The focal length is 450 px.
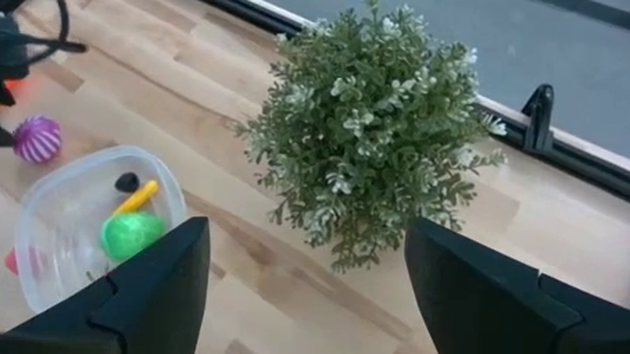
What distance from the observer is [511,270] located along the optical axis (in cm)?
8.1

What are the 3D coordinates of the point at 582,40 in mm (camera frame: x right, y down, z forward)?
(917, -471, 1616)

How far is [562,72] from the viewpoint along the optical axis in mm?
1568

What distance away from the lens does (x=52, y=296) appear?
0.45m

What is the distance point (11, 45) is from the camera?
36.5cm

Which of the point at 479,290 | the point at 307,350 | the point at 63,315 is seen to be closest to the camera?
the point at 63,315

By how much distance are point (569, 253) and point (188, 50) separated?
19.10 inches

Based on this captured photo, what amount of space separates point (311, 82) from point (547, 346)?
10.41 inches

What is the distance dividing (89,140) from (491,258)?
21.38 inches

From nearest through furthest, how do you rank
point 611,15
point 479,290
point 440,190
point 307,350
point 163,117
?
point 479,290 < point 440,190 < point 307,350 < point 163,117 < point 611,15

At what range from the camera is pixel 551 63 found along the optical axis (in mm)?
1586

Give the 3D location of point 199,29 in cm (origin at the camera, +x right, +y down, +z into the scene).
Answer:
(-15.5, -19.7, 58.8)

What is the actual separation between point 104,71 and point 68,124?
85mm

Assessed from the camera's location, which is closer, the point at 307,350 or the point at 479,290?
the point at 479,290

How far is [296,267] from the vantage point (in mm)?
454

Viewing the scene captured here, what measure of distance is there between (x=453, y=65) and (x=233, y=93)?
295 mm

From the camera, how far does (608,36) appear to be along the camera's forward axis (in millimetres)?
1617

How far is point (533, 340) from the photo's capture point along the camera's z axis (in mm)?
68

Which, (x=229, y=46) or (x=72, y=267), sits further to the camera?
(x=229, y=46)

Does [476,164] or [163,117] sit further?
[163,117]

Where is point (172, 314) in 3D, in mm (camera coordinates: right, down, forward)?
(-24, 23, 75)

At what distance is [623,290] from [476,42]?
54.17 inches

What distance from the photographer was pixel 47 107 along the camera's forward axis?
1.815 ft
